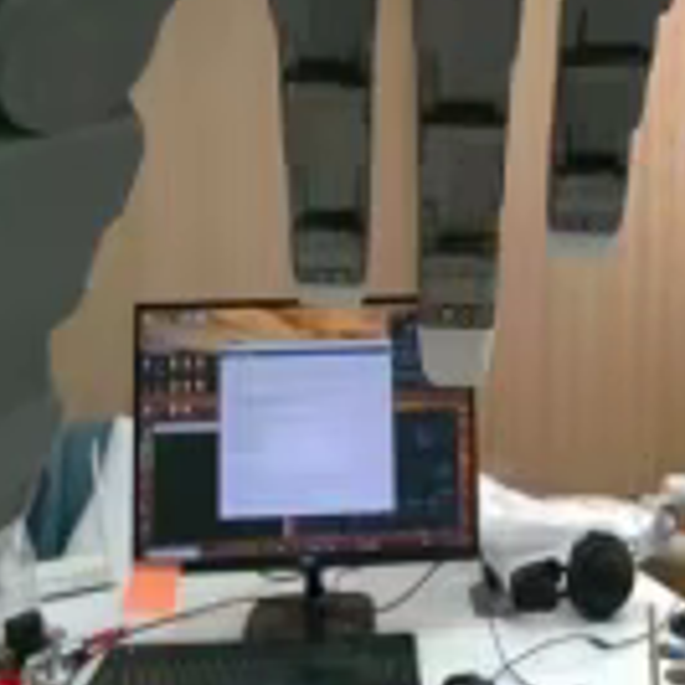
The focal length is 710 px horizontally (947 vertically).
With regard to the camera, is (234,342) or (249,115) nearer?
(234,342)

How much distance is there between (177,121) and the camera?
9.203 ft

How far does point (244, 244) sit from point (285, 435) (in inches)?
69.30

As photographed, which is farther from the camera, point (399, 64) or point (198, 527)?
point (399, 64)

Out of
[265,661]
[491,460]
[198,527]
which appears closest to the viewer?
[265,661]

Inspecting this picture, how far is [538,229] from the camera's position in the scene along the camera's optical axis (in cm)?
280.9

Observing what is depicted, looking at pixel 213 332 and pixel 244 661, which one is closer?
pixel 244 661

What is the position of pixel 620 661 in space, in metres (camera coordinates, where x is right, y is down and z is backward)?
(0.391, 0.340, -0.946)

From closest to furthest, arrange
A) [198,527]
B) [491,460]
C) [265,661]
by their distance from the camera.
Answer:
1. [265,661]
2. [198,527]
3. [491,460]

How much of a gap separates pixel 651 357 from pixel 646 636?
203.2 centimetres

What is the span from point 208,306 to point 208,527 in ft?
0.856

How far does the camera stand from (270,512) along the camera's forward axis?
3.642 ft

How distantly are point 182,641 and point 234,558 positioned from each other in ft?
0.381

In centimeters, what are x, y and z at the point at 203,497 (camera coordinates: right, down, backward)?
(-21.1, 18.0, -111.6)

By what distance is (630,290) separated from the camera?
9.306ft

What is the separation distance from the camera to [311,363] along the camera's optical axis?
3.716 feet

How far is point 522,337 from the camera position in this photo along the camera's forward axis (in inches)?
109.95

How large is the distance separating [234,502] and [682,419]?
2.366 metres

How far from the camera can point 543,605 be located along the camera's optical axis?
1101 millimetres

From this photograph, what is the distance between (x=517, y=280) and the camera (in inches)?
110.08

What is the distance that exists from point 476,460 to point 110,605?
0.659 meters

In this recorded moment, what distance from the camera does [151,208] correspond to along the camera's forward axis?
2.787 meters

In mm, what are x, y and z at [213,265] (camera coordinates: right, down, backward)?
(-486, -222, -2800)
